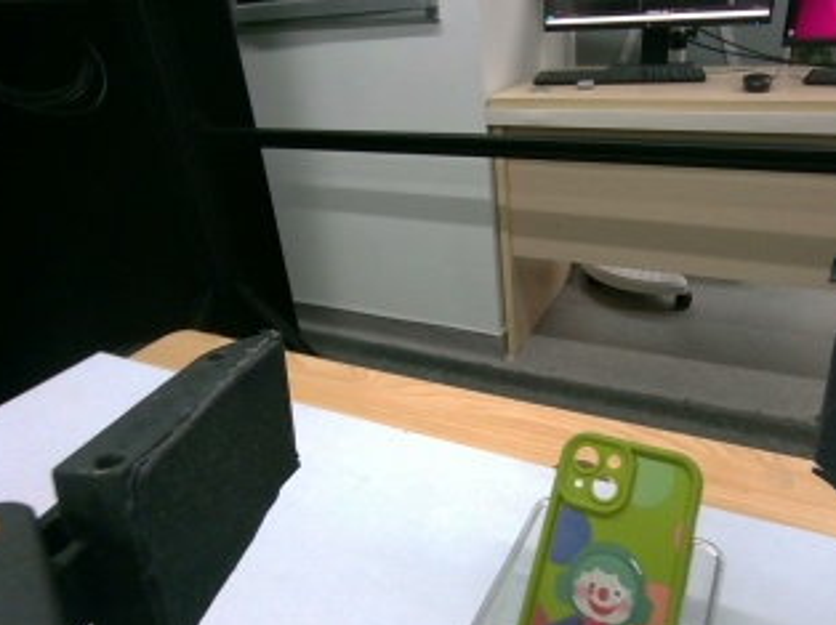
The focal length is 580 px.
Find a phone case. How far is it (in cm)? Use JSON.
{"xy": [608, 583], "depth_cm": 29.2}
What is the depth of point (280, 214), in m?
1.845
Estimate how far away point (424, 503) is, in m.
0.424
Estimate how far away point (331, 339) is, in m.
1.931
